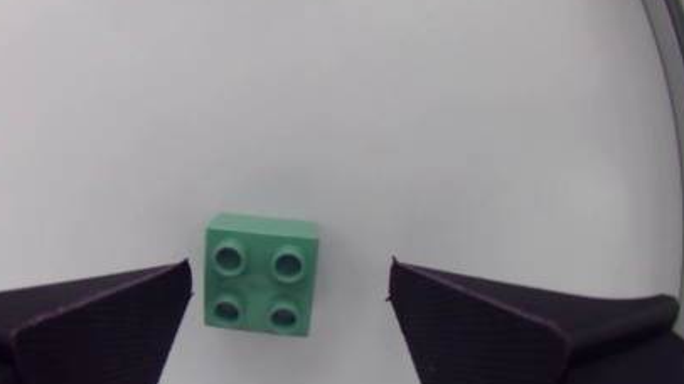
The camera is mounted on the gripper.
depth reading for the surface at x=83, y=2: 101 mm
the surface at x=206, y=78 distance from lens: 111 mm
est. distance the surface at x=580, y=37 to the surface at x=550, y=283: 97 mm
